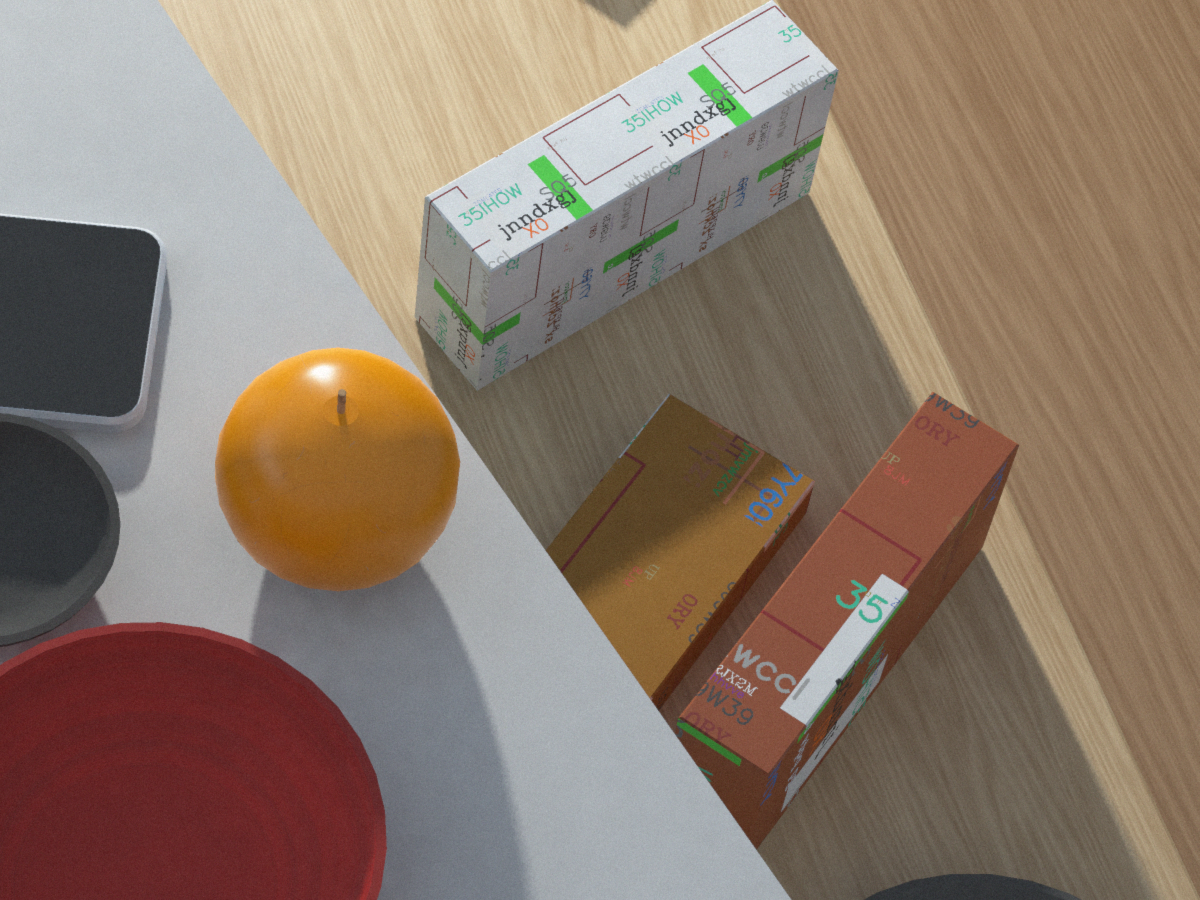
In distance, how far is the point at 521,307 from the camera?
1.451 metres

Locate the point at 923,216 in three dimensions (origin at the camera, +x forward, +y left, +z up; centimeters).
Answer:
(244.5, -21.2, 15.3)

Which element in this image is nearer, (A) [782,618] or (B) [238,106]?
(A) [782,618]

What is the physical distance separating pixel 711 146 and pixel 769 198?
7.9 cm

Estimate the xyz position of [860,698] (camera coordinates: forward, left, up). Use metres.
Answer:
(1.406, -0.098, -0.094)

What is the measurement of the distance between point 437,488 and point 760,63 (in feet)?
1.292

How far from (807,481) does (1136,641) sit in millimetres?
891

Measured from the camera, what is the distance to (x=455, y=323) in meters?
1.465

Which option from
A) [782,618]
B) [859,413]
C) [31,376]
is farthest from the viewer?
[859,413]

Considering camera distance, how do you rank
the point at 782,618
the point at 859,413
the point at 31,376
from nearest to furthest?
the point at 31,376 → the point at 782,618 → the point at 859,413

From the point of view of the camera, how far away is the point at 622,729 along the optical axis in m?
1.154

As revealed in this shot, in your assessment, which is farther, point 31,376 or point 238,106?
point 238,106

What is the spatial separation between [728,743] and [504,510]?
17.5cm

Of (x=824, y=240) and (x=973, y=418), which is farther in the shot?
(x=824, y=240)

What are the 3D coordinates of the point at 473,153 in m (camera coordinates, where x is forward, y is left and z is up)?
(1.543, 0.052, 0.123)

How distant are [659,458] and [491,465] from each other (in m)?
0.069

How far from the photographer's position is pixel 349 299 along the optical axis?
122.7 cm

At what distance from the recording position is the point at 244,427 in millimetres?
1130

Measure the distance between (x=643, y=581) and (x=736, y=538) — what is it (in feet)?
0.136

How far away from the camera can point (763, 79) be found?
1.469 metres

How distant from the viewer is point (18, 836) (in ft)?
3.645

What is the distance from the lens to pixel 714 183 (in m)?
1.480

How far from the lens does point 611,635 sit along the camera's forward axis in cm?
140.2
